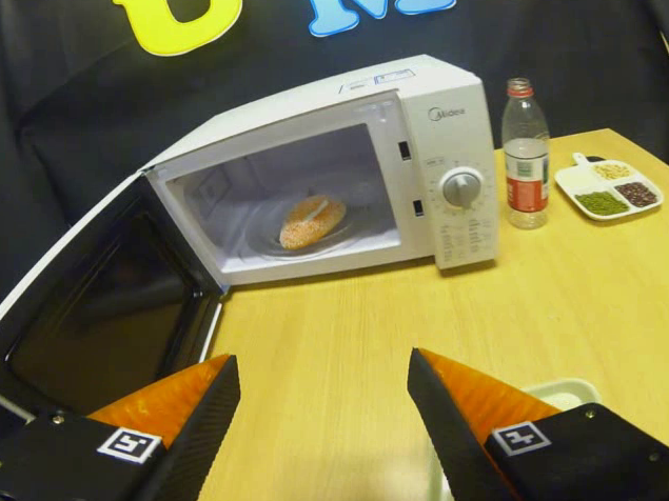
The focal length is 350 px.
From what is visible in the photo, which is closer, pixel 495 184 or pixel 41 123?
pixel 495 184

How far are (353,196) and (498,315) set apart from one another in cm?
31.7

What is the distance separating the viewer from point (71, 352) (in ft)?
0.69

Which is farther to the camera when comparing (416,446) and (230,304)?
(230,304)

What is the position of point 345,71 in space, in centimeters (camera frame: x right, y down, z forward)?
(2.8, -44.6, 64.4)

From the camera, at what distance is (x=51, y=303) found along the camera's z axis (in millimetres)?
202

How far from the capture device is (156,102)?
643 mm

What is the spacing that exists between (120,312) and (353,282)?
0.29 meters

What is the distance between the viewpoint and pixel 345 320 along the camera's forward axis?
0.40 metres

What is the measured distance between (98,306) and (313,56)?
67.3cm

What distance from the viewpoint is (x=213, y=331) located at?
1.471 ft

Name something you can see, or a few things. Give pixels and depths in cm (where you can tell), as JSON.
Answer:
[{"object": "food", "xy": [312, 221], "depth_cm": 45.7}, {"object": "pale tray", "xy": [558, 393], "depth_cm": 22.9}, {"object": "microwave oven", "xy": [380, 171]}, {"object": "small divided dish", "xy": [609, 188]}, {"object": "bottle", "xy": [526, 153], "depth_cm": 35.2}]

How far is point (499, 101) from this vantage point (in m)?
0.65

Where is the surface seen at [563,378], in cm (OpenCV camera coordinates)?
(21.4, 14.2, 24.2)

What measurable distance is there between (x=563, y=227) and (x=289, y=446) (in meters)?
0.45

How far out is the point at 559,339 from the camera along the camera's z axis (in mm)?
277

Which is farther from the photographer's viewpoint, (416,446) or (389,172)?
(389,172)

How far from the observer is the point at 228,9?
51.9cm
